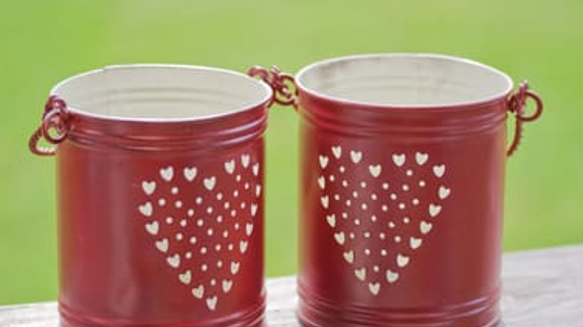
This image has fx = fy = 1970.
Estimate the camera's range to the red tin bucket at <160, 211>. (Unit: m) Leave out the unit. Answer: 0.708
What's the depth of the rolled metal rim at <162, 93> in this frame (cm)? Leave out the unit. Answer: 76.5
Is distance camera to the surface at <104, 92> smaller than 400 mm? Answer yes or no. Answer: no
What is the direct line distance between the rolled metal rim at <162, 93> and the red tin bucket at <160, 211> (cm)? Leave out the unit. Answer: 7.3
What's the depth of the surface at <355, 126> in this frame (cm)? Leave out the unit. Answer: 72.6
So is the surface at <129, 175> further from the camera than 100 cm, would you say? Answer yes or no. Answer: no
